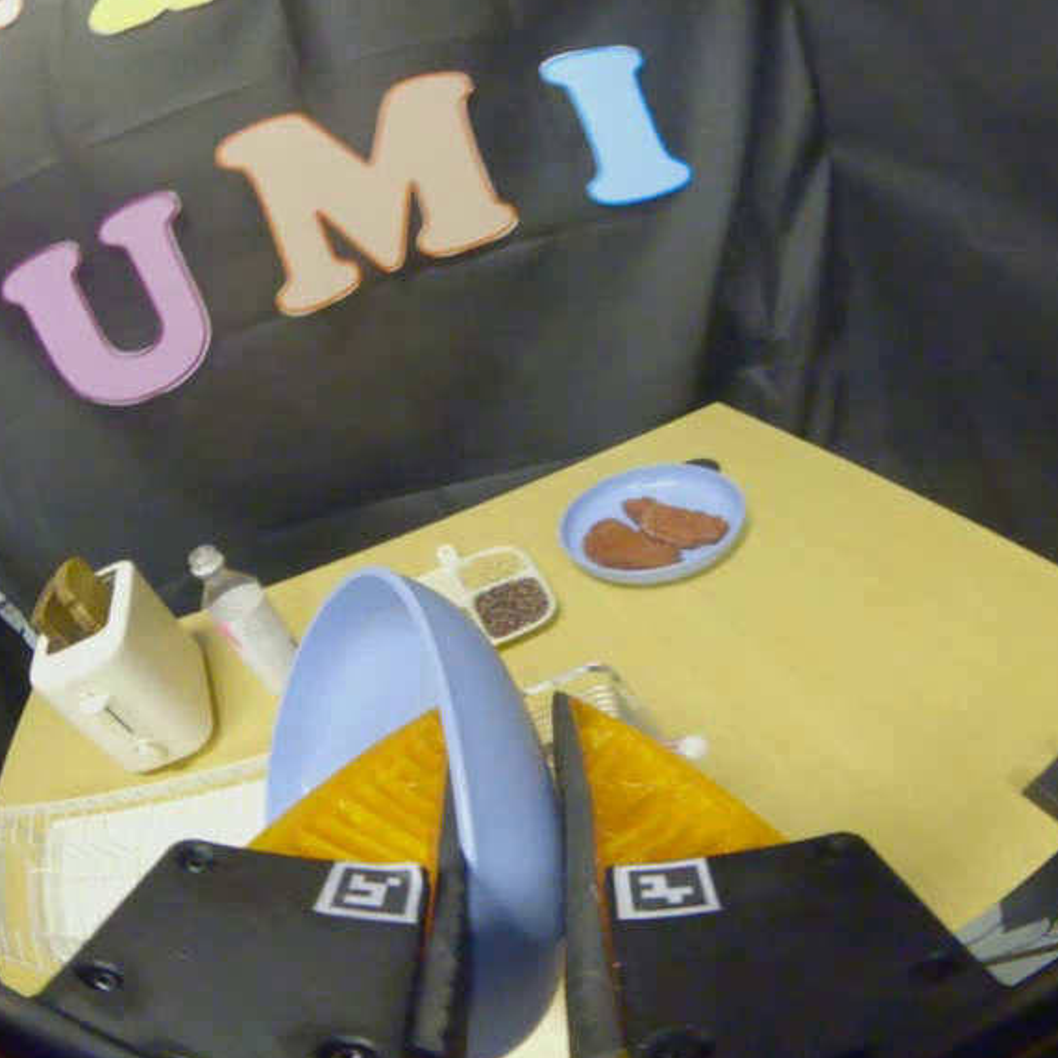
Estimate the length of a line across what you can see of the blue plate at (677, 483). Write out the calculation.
True size ≈ 20.8 cm
Opposite edges: (561, 543), (744, 506)
Apparent size = √((744 - 561)² + (543 - 506)²) = 187 px
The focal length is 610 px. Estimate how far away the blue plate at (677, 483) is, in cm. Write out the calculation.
Distance = focal length · true size / apparent size = 610 · 20.8 / 187 = 67.9 cm
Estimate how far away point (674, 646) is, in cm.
49.5
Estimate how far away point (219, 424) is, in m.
0.814
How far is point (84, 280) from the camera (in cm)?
66.0
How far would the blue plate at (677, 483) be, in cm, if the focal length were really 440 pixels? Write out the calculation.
Distance = focal length · true size / apparent size = 440 · 20.8 / 187 = 48.9 cm
